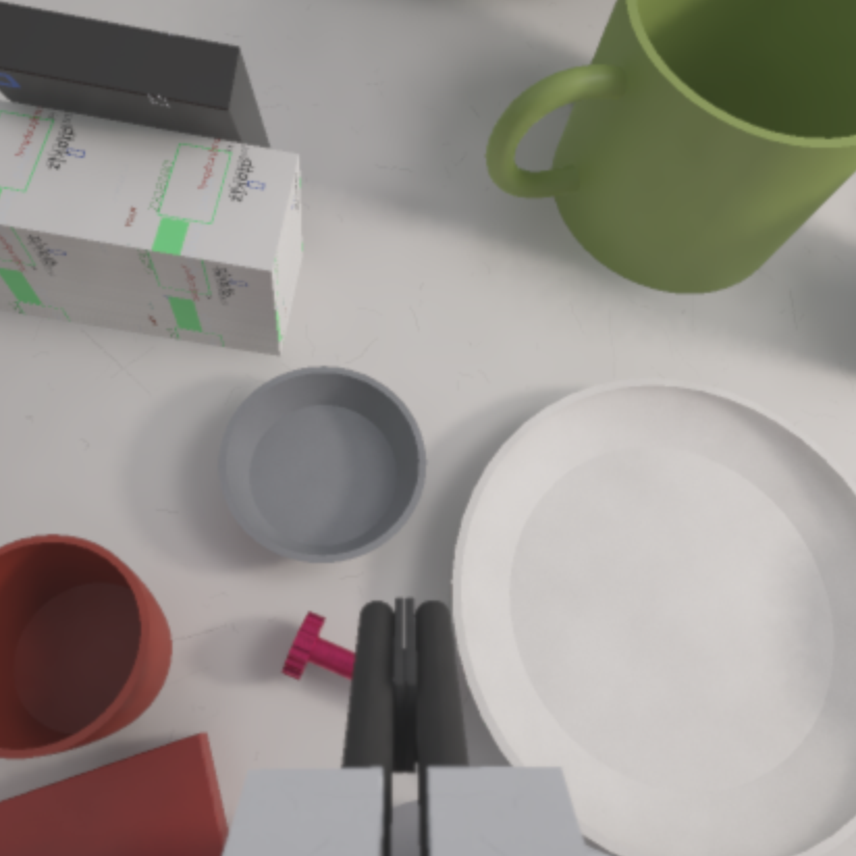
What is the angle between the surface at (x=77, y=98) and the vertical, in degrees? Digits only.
20
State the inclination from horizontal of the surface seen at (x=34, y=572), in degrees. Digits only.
87
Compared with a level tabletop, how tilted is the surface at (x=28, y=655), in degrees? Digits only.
1
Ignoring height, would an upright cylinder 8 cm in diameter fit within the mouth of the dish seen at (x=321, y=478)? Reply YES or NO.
NO
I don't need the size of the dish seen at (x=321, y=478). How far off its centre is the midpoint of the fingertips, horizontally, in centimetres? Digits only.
6
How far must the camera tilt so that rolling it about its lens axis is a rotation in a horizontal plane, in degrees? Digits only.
22
